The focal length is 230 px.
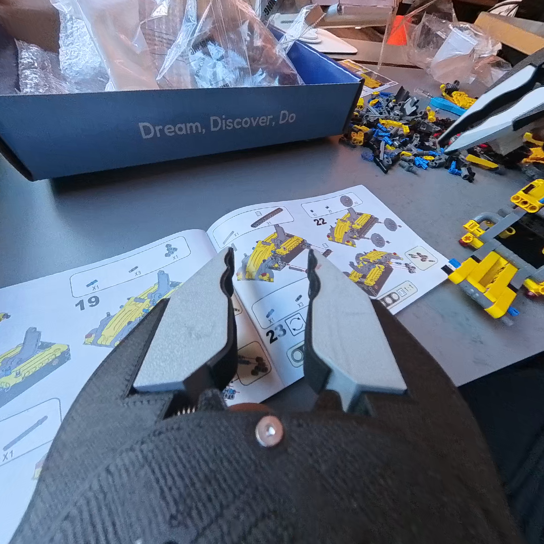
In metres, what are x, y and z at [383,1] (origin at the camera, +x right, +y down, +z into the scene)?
(0.217, -0.528, 0.445)

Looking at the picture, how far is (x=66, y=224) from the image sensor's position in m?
0.168

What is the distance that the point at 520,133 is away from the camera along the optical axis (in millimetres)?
271

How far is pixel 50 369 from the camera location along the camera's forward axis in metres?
0.118

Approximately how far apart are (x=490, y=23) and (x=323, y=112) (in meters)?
0.795

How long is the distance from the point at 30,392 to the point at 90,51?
0.295 meters

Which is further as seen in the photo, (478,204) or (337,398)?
(478,204)

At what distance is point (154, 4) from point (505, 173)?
0.449 m

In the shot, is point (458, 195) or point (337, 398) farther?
point (458, 195)

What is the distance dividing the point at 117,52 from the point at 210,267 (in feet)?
0.648

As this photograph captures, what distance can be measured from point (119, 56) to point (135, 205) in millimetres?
111

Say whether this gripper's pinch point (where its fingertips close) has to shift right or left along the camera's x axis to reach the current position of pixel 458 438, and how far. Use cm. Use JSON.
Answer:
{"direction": "right", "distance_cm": 4.3}

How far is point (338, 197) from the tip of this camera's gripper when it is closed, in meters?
0.122

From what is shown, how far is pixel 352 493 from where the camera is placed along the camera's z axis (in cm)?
4.2

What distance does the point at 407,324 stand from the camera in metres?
0.166

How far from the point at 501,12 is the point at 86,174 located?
342.4 cm

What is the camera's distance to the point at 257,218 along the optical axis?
0.186 meters

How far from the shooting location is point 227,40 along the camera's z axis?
0.778 ft

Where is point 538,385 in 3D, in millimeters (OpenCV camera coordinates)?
(282, 121, 242)

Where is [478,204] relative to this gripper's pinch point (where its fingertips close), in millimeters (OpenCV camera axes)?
(239, -63, 111)

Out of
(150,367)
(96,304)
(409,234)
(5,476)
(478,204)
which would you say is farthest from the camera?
(478,204)

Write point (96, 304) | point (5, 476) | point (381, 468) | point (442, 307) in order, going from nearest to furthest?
1. point (381, 468)
2. point (5, 476)
3. point (96, 304)
4. point (442, 307)

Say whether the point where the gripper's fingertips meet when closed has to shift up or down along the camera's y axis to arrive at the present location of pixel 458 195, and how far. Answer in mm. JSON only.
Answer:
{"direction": "up", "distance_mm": 76}

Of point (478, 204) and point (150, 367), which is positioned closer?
point (150, 367)

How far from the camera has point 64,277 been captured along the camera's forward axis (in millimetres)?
146

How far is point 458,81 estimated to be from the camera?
43.3 centimetres

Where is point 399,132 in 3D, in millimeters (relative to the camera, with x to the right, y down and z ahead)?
(181, -197, 323)
